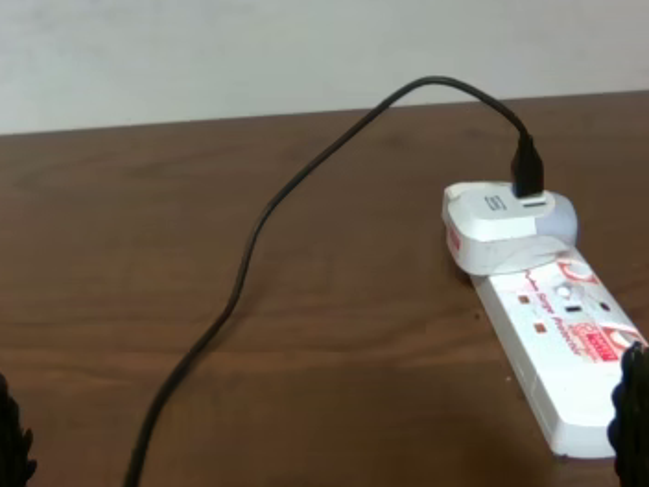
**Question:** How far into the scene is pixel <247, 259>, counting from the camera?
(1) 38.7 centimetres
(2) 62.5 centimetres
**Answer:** 1

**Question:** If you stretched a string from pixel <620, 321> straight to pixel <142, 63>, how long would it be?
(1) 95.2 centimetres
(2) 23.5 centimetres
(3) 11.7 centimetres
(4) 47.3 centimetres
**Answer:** 4

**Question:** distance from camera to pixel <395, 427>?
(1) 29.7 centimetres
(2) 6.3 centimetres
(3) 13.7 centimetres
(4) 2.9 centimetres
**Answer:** 1

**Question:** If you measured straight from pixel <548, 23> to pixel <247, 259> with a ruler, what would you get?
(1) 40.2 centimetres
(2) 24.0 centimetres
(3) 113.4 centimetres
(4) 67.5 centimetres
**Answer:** 1

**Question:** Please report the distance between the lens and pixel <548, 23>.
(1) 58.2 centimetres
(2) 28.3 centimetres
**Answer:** 1

